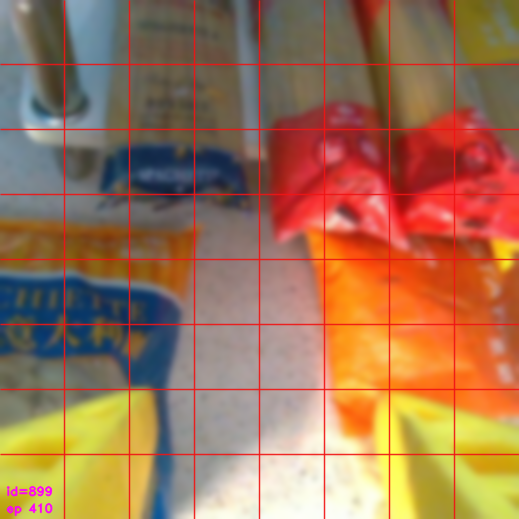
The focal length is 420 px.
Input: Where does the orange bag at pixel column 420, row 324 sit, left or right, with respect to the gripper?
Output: right
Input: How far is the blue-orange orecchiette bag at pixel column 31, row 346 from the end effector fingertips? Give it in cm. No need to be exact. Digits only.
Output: 13
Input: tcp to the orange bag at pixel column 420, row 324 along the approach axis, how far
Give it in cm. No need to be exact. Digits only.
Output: 14
